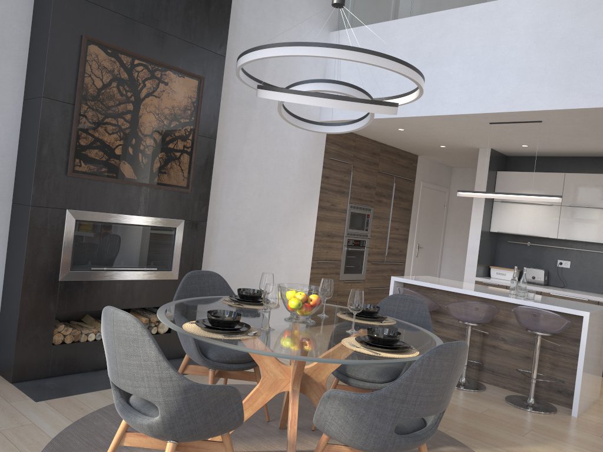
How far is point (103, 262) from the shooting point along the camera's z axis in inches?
155

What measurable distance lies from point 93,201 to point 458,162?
5997 mm

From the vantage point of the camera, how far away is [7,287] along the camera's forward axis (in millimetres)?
3664

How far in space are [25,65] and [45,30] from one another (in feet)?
1.09

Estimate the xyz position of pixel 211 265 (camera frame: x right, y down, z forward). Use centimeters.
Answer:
(-88, 39, 513)

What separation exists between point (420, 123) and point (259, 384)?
375cm

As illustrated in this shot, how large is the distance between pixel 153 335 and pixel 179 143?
1602 mm

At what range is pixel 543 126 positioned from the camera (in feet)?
16.7

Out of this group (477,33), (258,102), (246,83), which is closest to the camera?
(246,83)

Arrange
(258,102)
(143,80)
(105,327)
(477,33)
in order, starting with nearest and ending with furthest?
(105,327), (143,80), (477,33), (258,102)

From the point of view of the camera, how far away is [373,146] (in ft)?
23.1

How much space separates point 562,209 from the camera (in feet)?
20.6

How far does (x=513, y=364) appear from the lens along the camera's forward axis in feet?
15.5

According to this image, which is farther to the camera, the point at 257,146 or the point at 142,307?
the point at 257,146

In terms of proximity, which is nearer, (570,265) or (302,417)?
(302,417)

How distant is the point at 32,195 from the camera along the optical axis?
350cm

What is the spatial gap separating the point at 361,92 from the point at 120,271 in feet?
8.04

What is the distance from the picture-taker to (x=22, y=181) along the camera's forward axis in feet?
11.9

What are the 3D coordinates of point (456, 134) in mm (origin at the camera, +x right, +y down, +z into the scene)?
(1777, -1053, 6003)

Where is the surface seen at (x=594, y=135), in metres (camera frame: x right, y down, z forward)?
(2.93, -0.91, 5.22)

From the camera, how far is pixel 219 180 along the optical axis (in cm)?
510

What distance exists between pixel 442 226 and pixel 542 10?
15.2ft

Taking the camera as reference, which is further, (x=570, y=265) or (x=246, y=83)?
(x=570, y=265)
